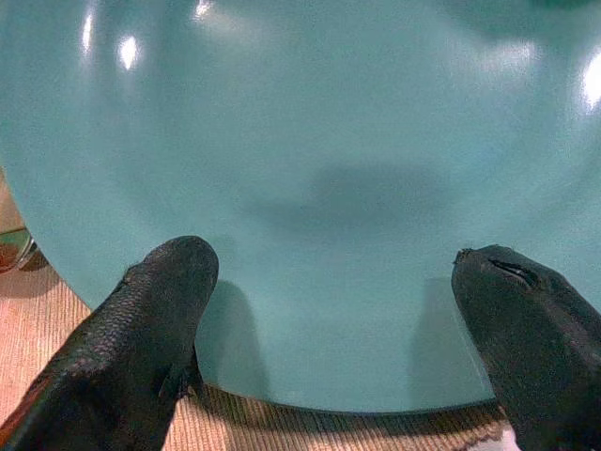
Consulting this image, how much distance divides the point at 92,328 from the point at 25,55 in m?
0.126

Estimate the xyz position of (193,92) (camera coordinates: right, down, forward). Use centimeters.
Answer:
(-4.0, -4.9, 14.0)

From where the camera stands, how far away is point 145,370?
0.218 ft

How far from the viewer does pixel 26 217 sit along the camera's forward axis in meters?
0.120

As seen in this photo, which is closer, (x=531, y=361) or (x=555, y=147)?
(x=531, y=361)

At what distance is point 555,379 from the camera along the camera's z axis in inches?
2.59

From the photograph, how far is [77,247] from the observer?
117mm

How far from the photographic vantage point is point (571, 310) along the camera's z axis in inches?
2.66

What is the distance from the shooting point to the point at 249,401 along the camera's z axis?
10.8 cm

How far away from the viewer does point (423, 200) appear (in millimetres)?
116

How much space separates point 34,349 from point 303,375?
0.090m

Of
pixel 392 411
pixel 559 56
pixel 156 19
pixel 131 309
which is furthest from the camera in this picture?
pixel 156 19

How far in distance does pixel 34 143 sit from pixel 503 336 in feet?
0.502

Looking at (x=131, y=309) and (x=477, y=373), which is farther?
(x=477, y=373)

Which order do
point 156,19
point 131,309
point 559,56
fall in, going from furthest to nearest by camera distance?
point 156,19, point 559,56, point 131,309

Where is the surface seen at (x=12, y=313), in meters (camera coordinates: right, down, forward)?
(-0.101, 0.030, 0.132)

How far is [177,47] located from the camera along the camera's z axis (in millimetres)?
144

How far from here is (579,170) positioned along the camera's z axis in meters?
0.106

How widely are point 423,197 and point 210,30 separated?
10.0 centimetres

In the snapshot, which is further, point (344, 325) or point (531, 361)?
point (344, 325)

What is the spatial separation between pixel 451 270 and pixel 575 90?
0.215ft

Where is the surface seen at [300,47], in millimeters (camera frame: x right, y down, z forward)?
(-1, -64, 137)
